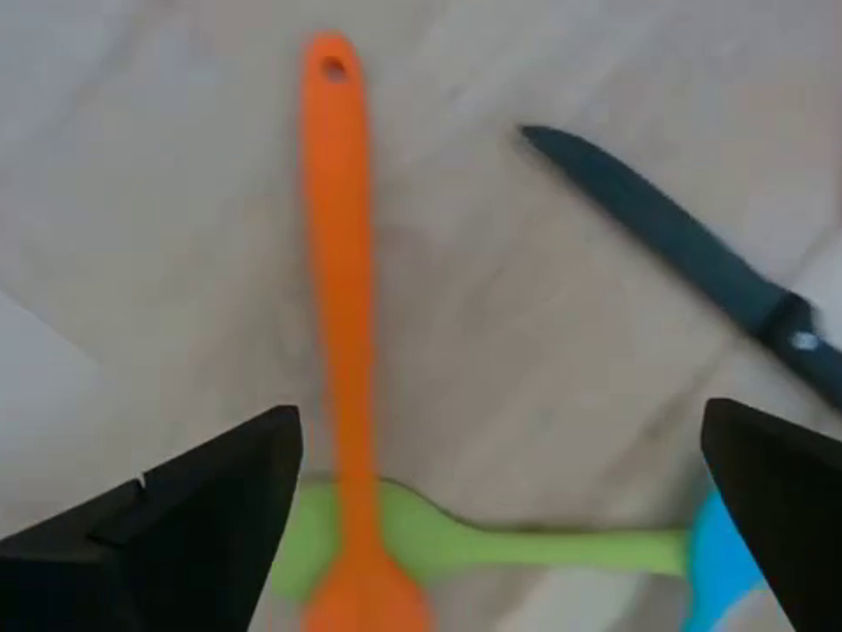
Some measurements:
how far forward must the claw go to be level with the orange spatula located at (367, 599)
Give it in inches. 1.5 inches.
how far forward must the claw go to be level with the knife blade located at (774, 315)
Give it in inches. 3.3 inches.
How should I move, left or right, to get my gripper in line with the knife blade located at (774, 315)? Right.
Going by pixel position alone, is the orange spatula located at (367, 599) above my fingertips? No.
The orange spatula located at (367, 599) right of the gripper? No.
